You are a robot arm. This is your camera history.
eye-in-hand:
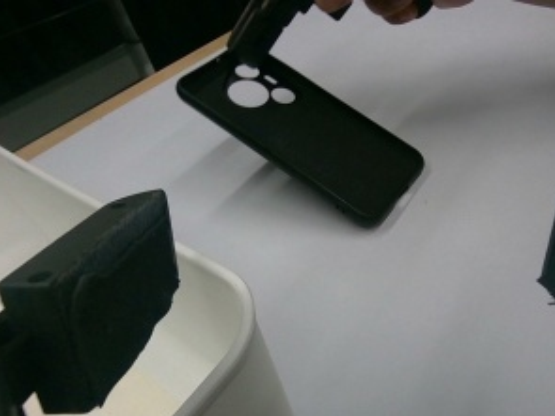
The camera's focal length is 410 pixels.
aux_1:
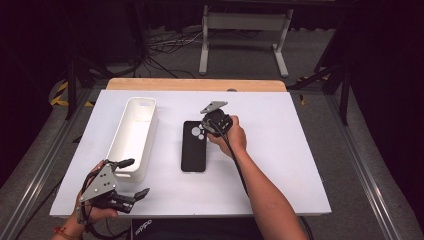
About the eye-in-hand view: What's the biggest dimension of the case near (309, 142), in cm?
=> 16.5 centimeters
